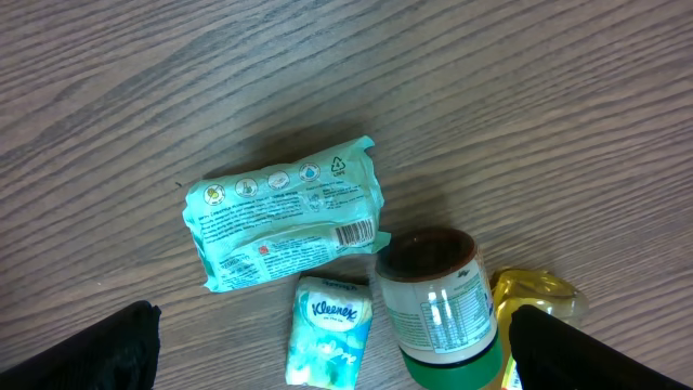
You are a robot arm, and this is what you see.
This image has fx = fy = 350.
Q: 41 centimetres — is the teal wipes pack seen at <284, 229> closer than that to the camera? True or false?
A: True.
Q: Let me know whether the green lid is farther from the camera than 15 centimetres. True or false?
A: True.
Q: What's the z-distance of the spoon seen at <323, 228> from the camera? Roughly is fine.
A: I can't tell, because I don't see any spoon.
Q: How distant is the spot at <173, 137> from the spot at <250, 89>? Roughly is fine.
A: About 6 centimetres.
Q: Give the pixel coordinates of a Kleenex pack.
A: <330, 329>
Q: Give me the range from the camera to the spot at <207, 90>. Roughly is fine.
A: About 22 centimetres.
